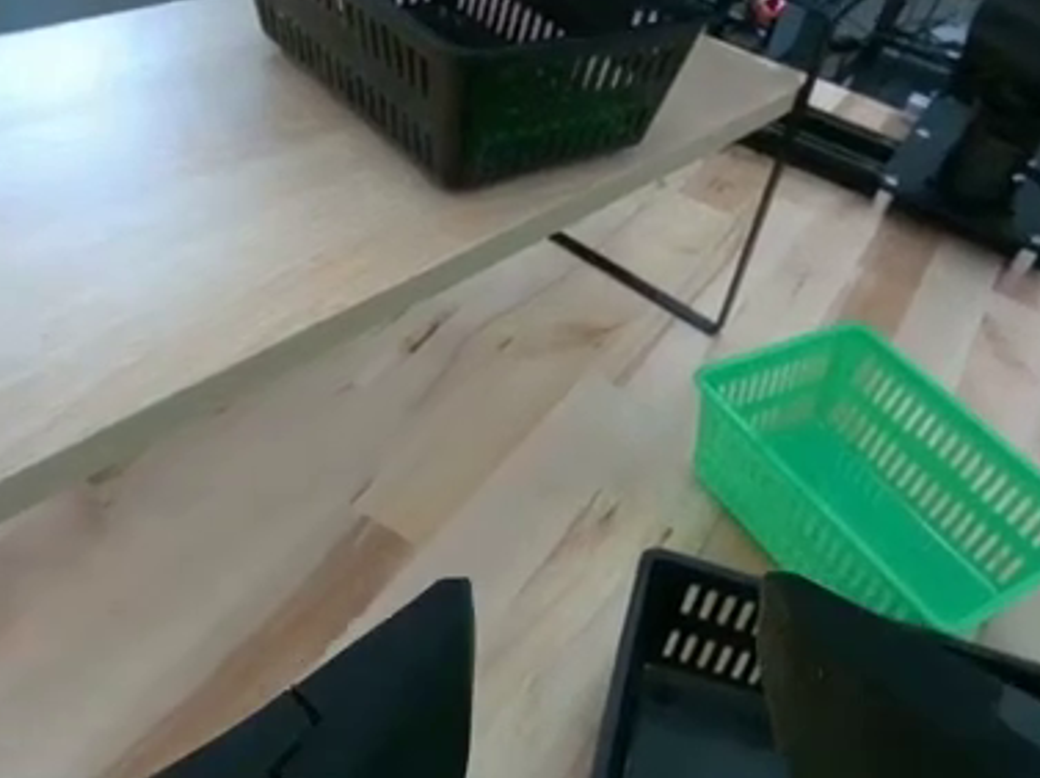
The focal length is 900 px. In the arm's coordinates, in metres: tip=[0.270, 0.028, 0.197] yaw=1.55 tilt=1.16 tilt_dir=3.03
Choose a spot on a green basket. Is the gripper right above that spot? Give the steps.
Green basket: pixel (889, 497)
Going straight down, the gripper lands: below the picture
Error right in the picture ~ 0.209 m
Error up in the picture ~ 0.240 m
Picture right, in the arm's axes = (cos(yaw), sin(yaw)) = (cos(1.55), sin(1.55)) = (0.021, 1.000)
Picture up, in the arm's axes = (-sin(yaw), cos(yaw)) = (-1.000, 0.021)
Move = error right * picture right + error up * picture up = 0.209 * (0.021, 1.000) + 0.240 * (-1.000, 0.021) = (-0.236, 0.214) m
Goal = tip + move = (0.270, 0.028) + (-0.236, 0.214) = (0.034, 0.242) m
Distance to move = sqrt((-0.236)**2 + 0.214**2) = 0.319 m
Lined up (within 0.02 m)? 0.319 >= 0.02, so no
